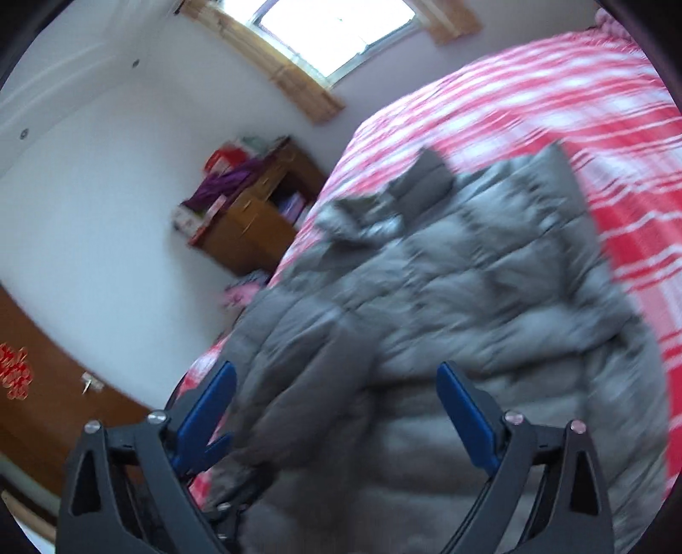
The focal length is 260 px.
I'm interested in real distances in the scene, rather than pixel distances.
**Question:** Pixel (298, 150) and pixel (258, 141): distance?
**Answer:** About 0.42 m.

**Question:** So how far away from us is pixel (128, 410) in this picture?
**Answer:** About 1.08 m.

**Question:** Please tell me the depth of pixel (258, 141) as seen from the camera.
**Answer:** About 2.12 m.

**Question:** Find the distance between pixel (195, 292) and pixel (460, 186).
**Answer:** About 1.93 m.

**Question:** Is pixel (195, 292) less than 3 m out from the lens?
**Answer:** Yes.

